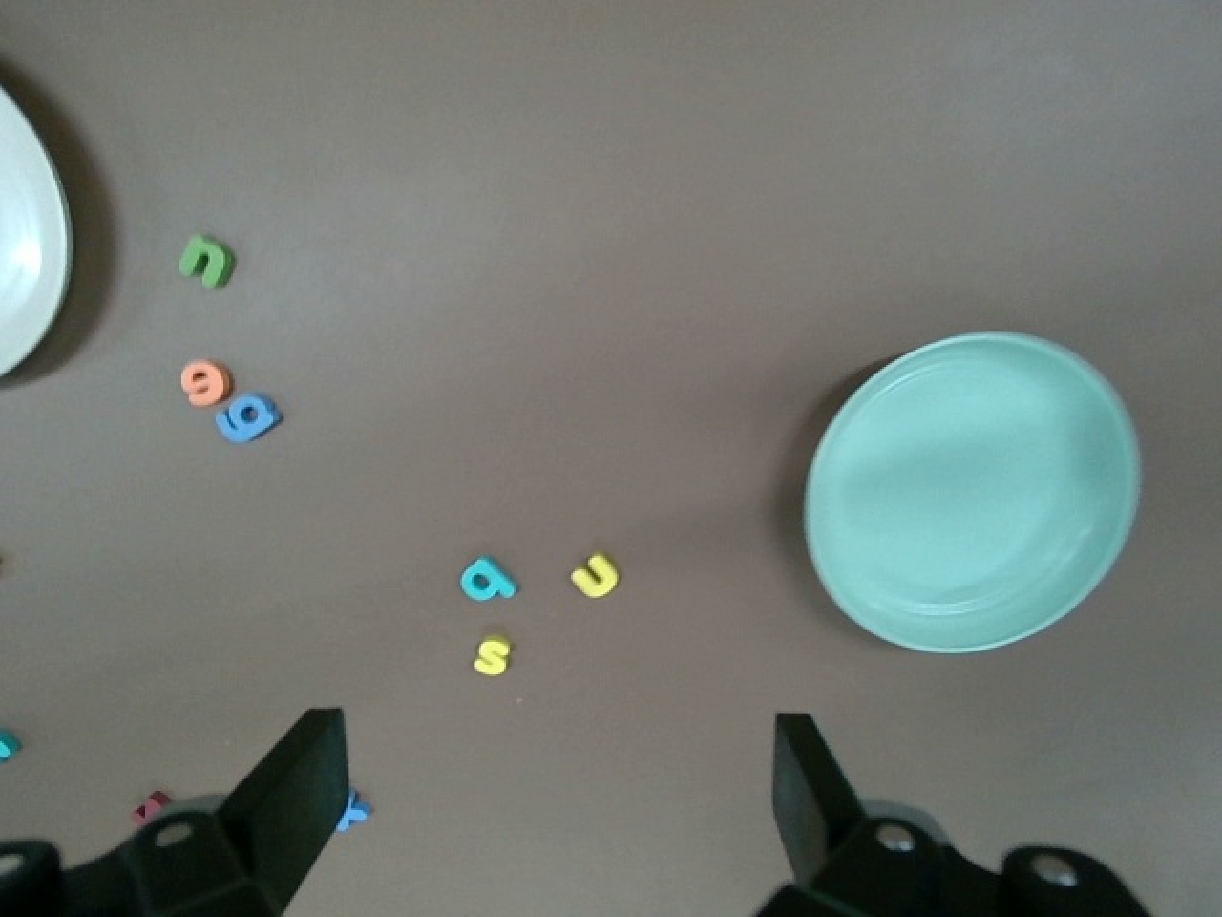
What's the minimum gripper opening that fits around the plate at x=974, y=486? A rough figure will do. 20 centimetres
